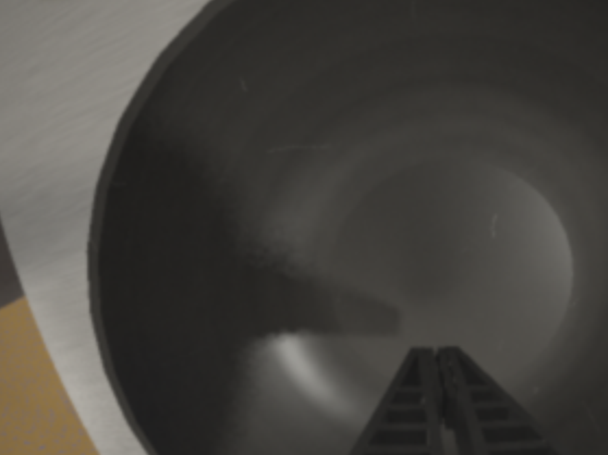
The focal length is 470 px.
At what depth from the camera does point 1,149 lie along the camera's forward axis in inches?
5.60

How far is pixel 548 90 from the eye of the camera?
0.09m

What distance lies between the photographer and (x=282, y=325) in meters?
0.12

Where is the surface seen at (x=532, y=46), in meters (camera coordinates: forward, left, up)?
(0.087, -0.047, 0.040)

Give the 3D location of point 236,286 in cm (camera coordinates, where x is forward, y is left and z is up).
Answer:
(11.7, 1.7, -1.4)

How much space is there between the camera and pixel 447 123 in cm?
10.8

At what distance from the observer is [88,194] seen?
0.451 feet

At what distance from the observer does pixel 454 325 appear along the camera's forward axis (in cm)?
11.8

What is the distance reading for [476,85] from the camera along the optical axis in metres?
0.10

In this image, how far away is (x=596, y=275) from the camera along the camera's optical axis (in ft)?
0.35

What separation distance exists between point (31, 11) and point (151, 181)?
0.10 meters
